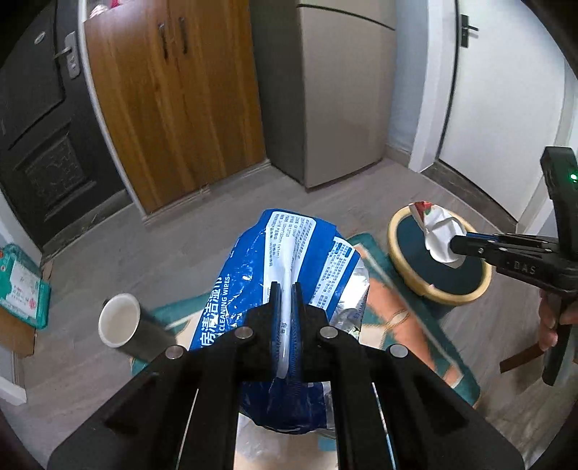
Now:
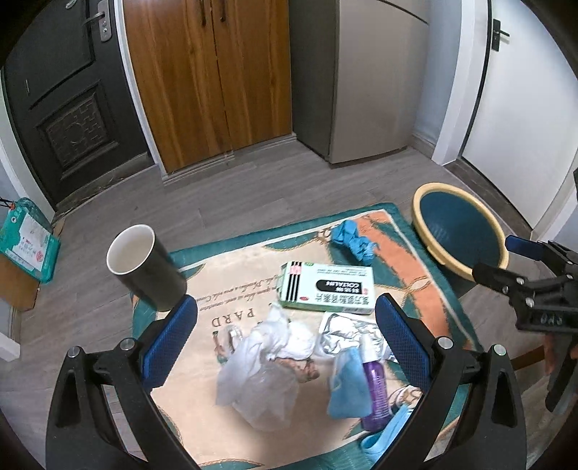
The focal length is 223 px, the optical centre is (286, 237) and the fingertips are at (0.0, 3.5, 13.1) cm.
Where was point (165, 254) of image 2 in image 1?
[151, 317]
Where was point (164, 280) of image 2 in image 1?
[152, 340]
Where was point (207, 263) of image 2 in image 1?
[192, 318]
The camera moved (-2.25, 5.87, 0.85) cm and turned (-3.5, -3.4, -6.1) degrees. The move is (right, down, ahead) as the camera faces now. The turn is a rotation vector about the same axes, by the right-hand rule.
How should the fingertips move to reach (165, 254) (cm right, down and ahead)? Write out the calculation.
In image 1: (151, 317)
Lens distortion: too large to triangulate
Depth by eye ≈ 27.0 cm
Right of the camera ≈ -16.4 cm
Down from the camera ≈ 2.4 cm
Offset = (right, down, depth) - fingertips = (-16.4, 2.4, 27.0) - (0.0, 3.5, 13.1) = (-16.4, -1.1, 13.9) cm
Between the fingers? no
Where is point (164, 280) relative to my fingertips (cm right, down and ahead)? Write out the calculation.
In image 1: (152, 340)
Lens distortion: too large to triangulate
Depth by eye ≈ 26.2 cm
Right of the camera ≈ -16.3 cm
Down from the camera ≈ 5.7 cm
Offset = (right, down, depth) - fingertips = (-16.3, 5.7, 26.2) - (0.0, 3.5, 13.1) = (-16.3, 2.2, 13.1) cm
Between the fingers? no
